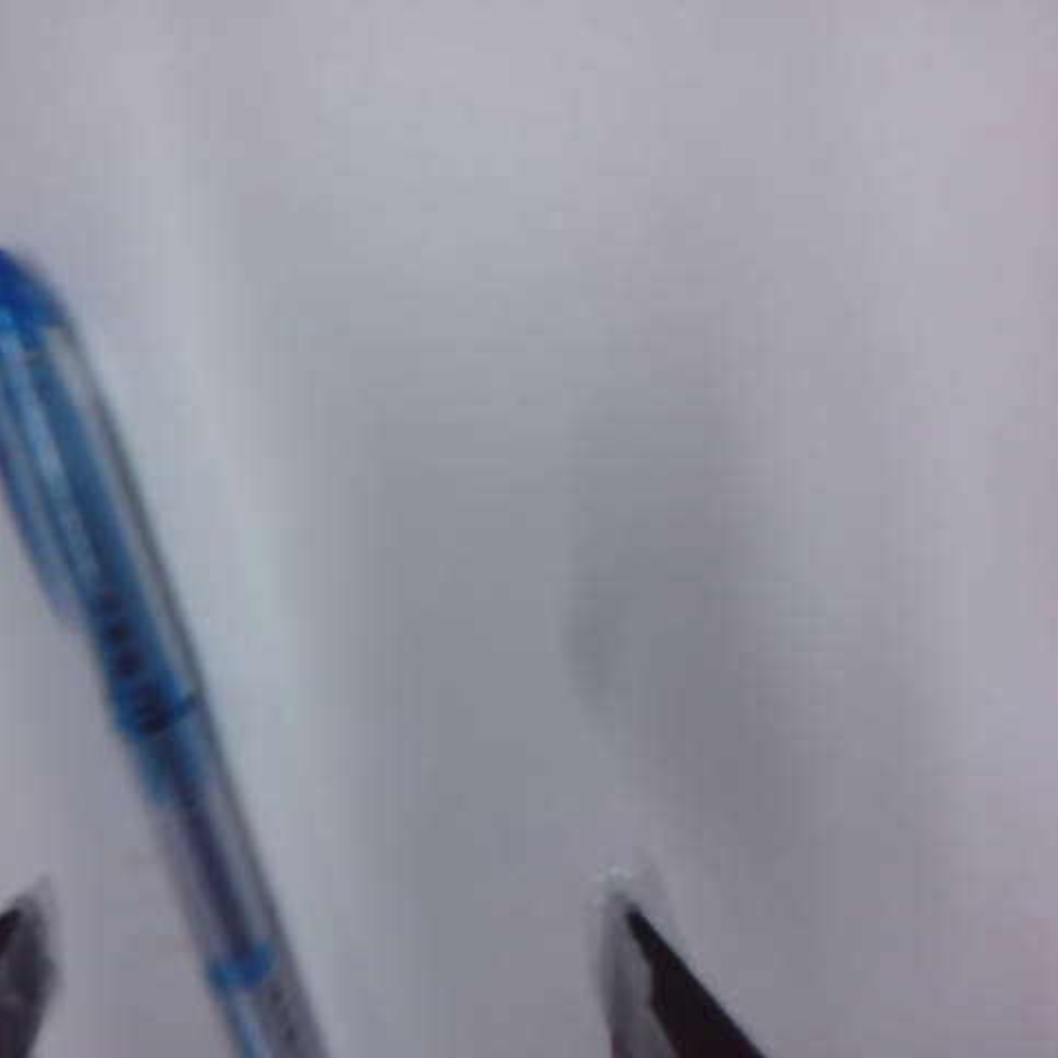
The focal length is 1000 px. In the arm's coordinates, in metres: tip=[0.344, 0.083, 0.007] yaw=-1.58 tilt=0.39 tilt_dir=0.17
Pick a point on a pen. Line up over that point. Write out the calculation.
Pen: at (111, 640)
Spot straight below the gripper: (368, 720)
Offset right in the image ≈ -0.035 m
Offset up in the image ≈ 0.013 m
Image right, in the arm's axes = (cos(yaw), sin(yaw)) = (cos(-1.58), sin(-1.58)) = (-0.009, -1.000)
Image up, in the arm's axes = (-sin(yaw), cos(yaw)) = (1.000, -0.009)
Move = offset right * image right + offset up * image up = -0.035 * (-0.009, -1.000) + 0.013 * (1.000, -0.009) = (0.013, 0.035) m
Target = tip + move = (0.344, 0.083) + (0.013, 0.035) = (0.357, 0.118) m
Distance to move = sqrt(0.013^2 + 0.035^2) = 0.037 m
Lined up before moving (within 0.02 m)? 0.037 >= 0.02, so no
